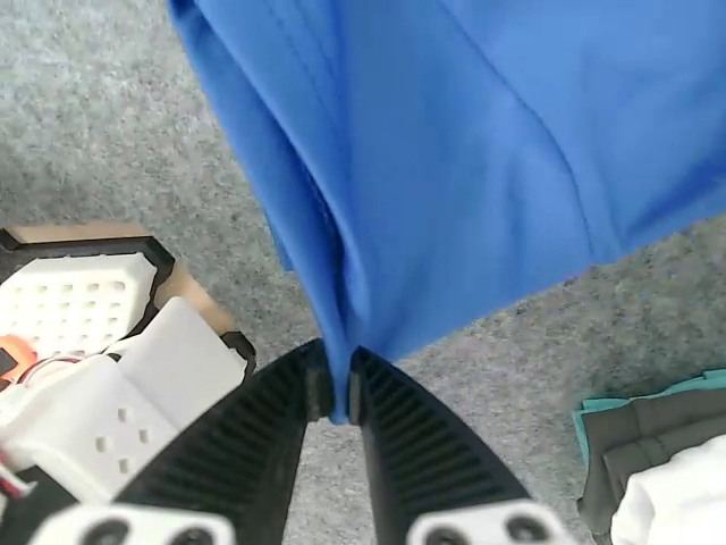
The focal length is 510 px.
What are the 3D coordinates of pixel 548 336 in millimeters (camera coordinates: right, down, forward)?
(72, 26, 211)

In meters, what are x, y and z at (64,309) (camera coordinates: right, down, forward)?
(-0.122, 0.014, 0.201)

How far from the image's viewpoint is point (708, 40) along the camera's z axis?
0.151m

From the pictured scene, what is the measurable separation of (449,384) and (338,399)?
110mm

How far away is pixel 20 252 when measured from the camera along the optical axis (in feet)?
0.693

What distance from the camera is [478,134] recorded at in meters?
0.163

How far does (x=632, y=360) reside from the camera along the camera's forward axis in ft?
0.697

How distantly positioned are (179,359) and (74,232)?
7.4 cm

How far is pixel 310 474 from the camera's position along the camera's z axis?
0.850 ft

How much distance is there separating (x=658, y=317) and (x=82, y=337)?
0.230 meters

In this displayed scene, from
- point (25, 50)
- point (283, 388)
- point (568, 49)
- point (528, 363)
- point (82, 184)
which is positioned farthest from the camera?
point (528, 363)

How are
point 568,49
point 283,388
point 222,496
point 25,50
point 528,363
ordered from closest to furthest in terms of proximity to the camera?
point 222,496 → point 283,388 → point 568,49 → point 25,50 → point 528,363

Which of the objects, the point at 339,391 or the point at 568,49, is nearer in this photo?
the point at 339,391

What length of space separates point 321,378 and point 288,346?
103 millimetres

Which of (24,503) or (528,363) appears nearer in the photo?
(24,503)

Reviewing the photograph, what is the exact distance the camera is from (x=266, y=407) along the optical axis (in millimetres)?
106

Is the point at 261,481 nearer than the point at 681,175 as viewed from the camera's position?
Yes

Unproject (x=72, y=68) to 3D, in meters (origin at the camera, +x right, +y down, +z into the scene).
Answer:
(-0.104, -0.070, 0.176)

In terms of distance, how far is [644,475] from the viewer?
0.570 feet

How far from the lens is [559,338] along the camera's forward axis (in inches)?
8.30

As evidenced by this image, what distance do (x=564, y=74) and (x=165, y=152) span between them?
0.138 meters

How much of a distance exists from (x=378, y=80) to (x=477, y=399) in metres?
0.144

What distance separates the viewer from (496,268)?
184 millimetres
